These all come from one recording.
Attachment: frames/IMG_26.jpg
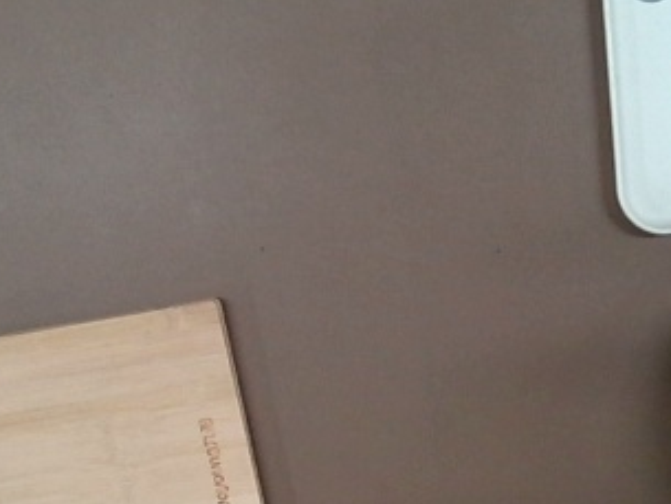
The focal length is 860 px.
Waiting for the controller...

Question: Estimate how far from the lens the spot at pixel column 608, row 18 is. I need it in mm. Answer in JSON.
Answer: {"result_mm": 588}

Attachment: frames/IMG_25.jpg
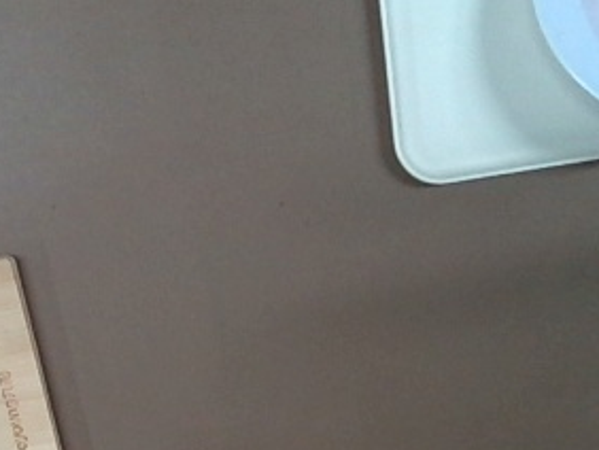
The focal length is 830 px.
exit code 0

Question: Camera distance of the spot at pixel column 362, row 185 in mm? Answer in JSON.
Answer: {"result_mm": 624}

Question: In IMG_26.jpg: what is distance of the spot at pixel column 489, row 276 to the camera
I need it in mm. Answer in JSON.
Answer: {"result_mm": 611}

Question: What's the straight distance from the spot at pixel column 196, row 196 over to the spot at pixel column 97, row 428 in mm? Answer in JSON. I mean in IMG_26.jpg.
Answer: {"result_mm": 184}

